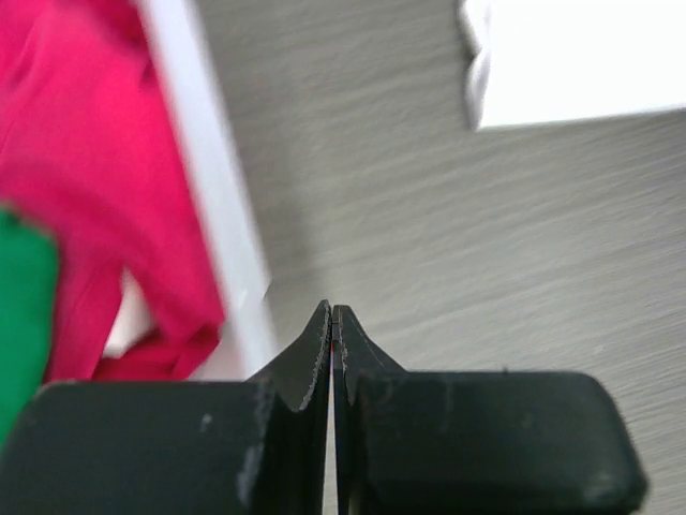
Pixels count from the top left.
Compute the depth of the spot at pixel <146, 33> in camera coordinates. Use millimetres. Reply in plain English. The spot at pixel <146, 33> appears at a camera distance of 188 millimetres.
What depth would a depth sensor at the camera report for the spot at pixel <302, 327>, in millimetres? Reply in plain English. Measured from the camera, the spot at pixel <302, 327> is 267 millimetres away.
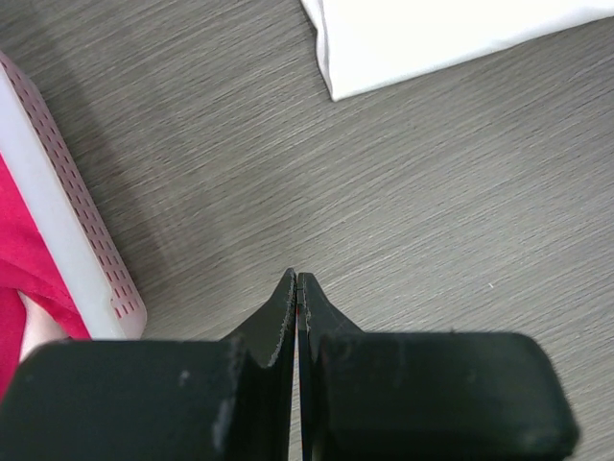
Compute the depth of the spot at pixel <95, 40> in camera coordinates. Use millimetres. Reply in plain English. The spot at pixel <95, 40> appears at a camera distance of 259 millimetres.
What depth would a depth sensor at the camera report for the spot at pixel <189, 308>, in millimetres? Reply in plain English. Measured from the camera, the spot at pixel <189, 308> is 265 millimetres away.
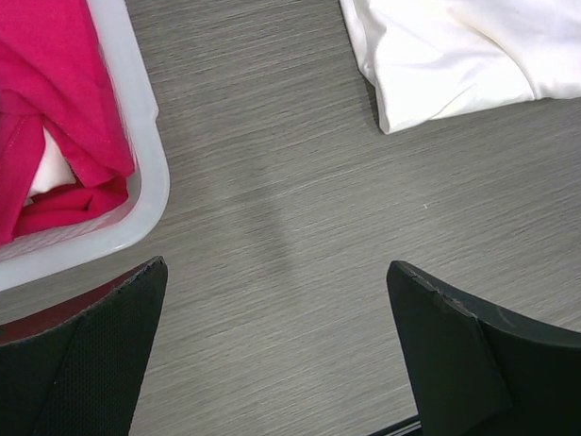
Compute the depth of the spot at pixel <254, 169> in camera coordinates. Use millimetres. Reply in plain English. The spot at pixel <254, 169> appears at a camera distance of 304 millimetres.
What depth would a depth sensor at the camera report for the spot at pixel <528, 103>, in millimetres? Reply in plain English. Measured from the camera, the spot at pixel <528, 103> is 343 millimetres away.
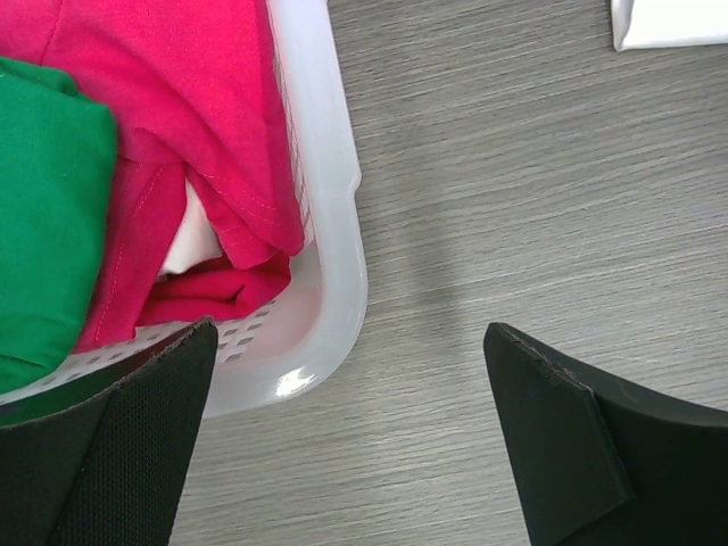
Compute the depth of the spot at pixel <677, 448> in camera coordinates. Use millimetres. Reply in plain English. The spot at pixel <677, 448> appears at a camera distance of 62 millimetres.
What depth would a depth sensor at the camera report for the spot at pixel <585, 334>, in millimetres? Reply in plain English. Measured from the camera, the spot at pixel <585, 334> is 236 millimetres away.
